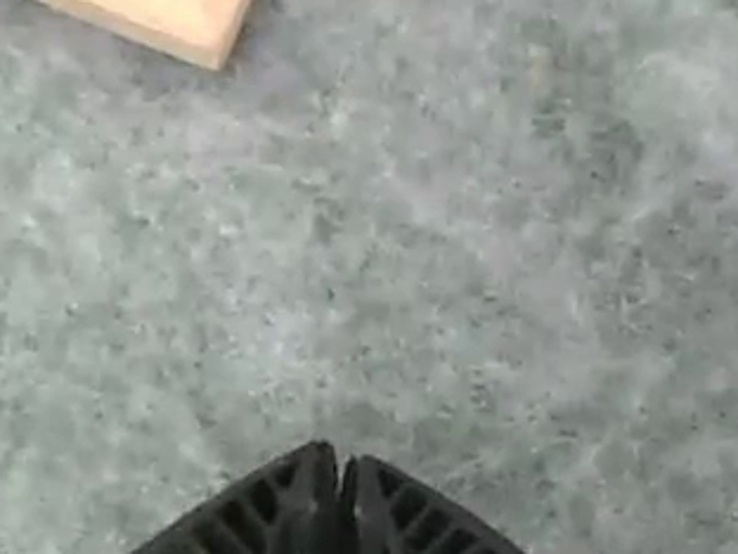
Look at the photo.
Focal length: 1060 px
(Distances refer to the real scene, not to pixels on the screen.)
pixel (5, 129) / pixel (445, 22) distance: 2.2 in
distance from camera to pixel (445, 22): 5.5 in
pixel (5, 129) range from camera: 5.2 in
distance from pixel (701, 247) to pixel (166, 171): 2.8 in
